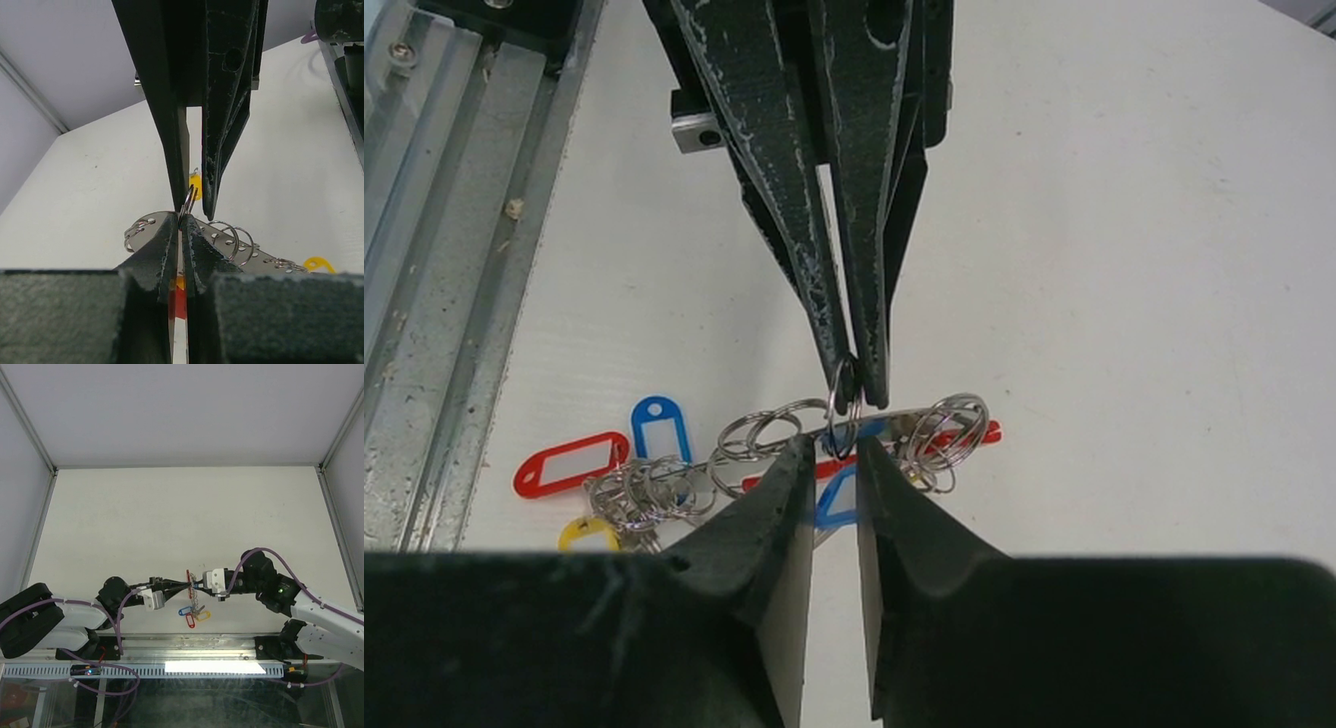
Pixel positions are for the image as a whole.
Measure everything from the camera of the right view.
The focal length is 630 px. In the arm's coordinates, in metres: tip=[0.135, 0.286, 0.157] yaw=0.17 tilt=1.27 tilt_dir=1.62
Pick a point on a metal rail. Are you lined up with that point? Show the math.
Metal rail: at (424, 227)
Where the gripper would land, going straight down: (724, 522)
Offset right in the image: about -0.140 m
Offset up in the image: about 0.118 m
Image right, in the arm's axes = (cos(yaw), sin(yaw)) = (cos(0.17), sin(0.17)) = (0.986, 0.169)
Image up, in the arm's axes = (-sin(yaw), cos(yaw)) = (-0.169, 0.986)
Move = offset right * image right + offset up * image up = -0.140 * (0.986, 0.169) + 0.118 * (-0.169, 0.986) = (-0.158, 0.093) m
Goal = tip + move = (0.135, 0.286) + (-0.158, 0.093) = (-0.023, 0.379) m
Length of the move = sqrt((-0.158)^2 + 0.093^2) = 0.183 m
Lined up (within 0.02 m)? 0.183 >= 0.02, so no
